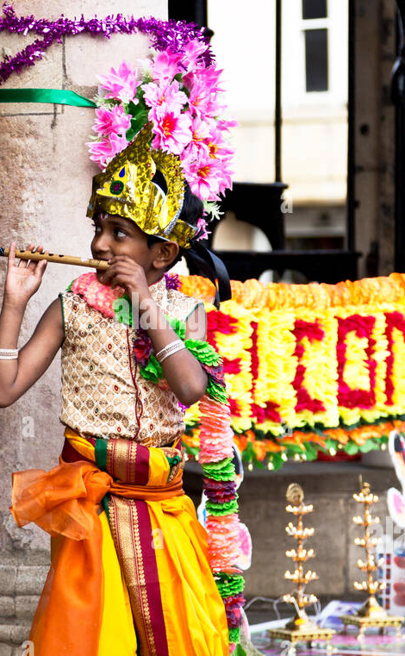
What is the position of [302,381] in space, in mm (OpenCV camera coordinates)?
(372, 200, 13124)

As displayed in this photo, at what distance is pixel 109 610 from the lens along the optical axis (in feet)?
26.5

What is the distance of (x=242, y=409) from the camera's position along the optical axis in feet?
42.0

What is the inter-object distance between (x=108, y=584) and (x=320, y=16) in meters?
35.1

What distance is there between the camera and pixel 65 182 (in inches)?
374

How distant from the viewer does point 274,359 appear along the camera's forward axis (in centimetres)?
1299

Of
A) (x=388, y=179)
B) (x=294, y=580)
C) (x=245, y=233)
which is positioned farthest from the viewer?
(x=245, y=233)

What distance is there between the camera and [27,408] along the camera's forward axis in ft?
31.3

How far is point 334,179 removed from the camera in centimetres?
4175

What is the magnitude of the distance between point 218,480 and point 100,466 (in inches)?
22.3

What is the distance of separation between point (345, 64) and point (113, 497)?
33.4 m

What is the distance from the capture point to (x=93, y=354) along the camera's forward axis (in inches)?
326

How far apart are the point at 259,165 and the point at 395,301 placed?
28.4 meters

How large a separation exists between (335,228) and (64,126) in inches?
1291

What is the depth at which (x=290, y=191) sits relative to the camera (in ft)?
140

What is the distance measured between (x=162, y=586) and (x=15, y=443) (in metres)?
1.48

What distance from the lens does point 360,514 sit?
46.8 ft

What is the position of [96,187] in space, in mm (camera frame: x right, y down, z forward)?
(-252, -333, 8318)

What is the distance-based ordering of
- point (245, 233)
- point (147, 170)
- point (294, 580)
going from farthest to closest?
point (245, 233) > point (294, 580) > point (147, 170)

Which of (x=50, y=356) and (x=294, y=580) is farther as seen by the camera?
(x=294, y=580)

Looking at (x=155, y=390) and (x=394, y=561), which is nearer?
(x=155, y=390)

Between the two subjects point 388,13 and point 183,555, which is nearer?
point 183,555

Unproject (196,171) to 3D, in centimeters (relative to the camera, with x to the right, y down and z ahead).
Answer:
(-1, -38, 854)
